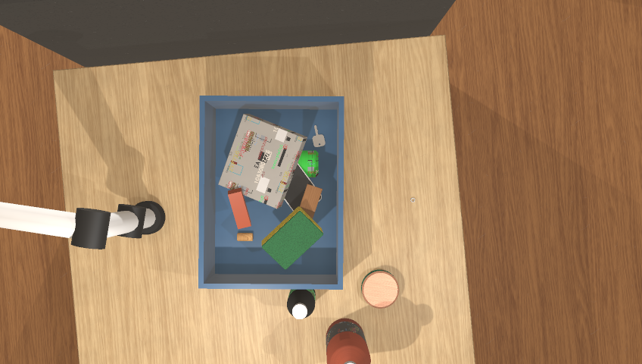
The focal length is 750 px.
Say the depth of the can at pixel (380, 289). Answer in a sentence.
The camera is separated from the can at pixel (380, 289) by 170 cm.
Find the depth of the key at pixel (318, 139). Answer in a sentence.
The key at pixel (318, 139) lies at roughly 173 cm from the camera.
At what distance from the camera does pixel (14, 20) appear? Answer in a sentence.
Seen from the camera, pixel (14, 20) lies at a depth of 146 cm.
